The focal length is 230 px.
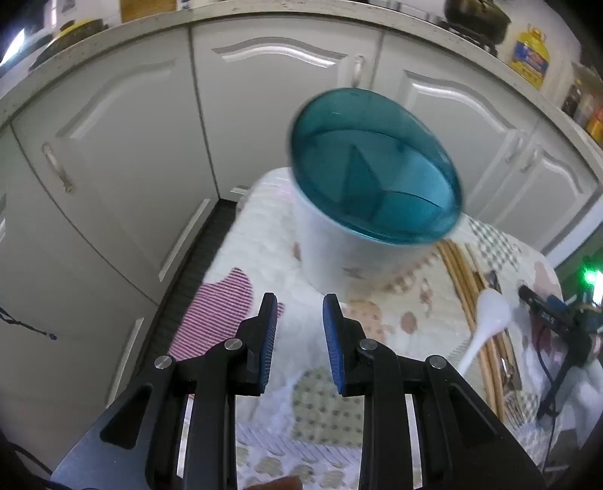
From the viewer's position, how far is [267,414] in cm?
14.3

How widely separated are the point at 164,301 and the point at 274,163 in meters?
0.559

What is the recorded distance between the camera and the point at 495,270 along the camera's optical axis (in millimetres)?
233

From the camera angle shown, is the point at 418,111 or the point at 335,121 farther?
the point at 418,111

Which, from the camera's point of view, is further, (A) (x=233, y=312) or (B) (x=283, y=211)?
(B) (x=283, y=211)

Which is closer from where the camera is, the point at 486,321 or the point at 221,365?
the point at 221,365

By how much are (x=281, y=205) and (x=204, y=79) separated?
502mm

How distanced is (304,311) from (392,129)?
0.168 meters

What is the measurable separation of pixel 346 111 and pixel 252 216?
142mm

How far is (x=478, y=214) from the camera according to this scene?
0.578 metres

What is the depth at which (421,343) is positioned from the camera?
0.596 ft

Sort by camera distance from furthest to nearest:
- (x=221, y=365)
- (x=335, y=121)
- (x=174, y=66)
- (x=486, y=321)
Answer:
(x=174, y=66) → (x=486, y=321) → (x=335, y=121) → (x=221, y=365)

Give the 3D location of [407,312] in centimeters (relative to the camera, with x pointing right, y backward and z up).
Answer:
(10.4, -19.7, -6.3)

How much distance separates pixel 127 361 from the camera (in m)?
0.464

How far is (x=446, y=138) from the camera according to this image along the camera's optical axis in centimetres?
43.6

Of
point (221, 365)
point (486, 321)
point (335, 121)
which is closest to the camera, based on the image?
point (221, 365)

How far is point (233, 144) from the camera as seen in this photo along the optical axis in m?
0.640

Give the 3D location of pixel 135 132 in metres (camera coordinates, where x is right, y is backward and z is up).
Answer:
(-0.347, -0.359, 0.241)

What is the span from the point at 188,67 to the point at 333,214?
613 mm

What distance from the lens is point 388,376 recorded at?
61 millimetres

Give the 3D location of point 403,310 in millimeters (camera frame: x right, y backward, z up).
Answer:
(100, -198, -61)

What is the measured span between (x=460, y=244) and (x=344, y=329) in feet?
0.826

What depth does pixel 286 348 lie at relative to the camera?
174mm
